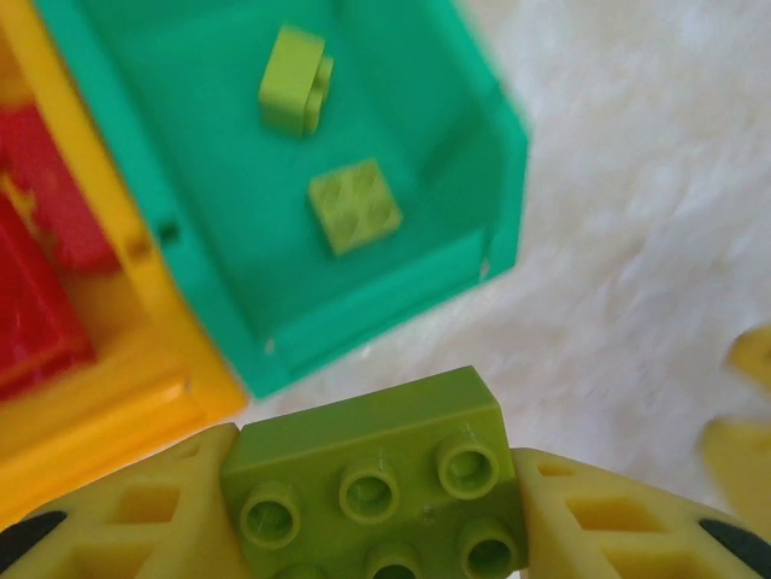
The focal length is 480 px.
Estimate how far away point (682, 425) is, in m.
0.240
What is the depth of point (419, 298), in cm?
18.7
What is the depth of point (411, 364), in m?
0.221
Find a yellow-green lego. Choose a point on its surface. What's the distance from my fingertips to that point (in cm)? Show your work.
Where the fingertips would meet: at (381, 466), depth ≈ 9.4 cm
Yellow-green lego: at (357, 210), depth ≈ 20.1 cm
Forward = object depth − fingertip depth = 20.1 − 9.4 = 10.7 cm
Right of the fingertips ≈ -0.9 cm
Down from the fingertips ≈ -6.9 cm
Distance = √(forward² + right² + down²) = √(10.7² + (-0.9)² + (-6.9)²) = 12.8 cm
